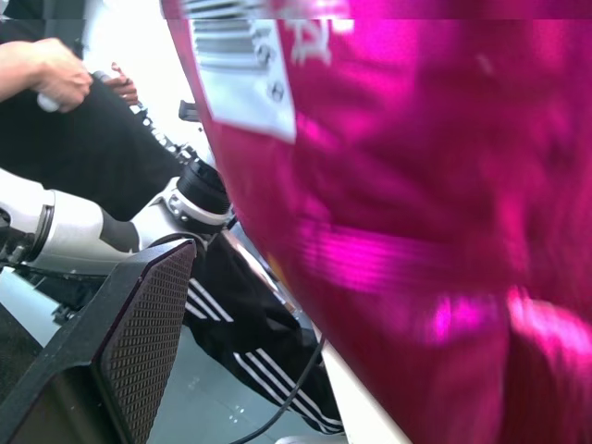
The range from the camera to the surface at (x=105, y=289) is 3 inches.
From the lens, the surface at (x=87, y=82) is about 29 inches away.
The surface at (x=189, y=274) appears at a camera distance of 4 inches.
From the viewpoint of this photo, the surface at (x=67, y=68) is 27 inches away.
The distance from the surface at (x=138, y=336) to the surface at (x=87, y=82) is 33 inches.
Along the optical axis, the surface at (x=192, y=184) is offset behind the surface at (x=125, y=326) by 10 inches.
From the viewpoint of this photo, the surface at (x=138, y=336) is 3 inches away.
